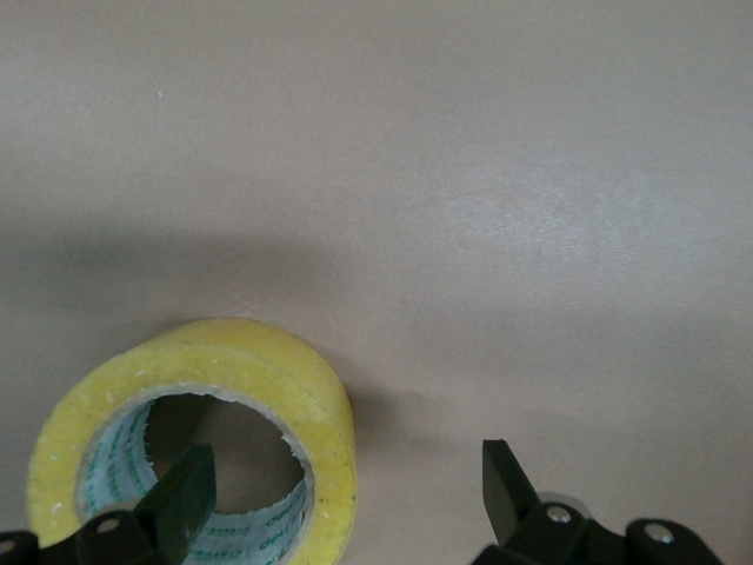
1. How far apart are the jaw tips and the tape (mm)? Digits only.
90
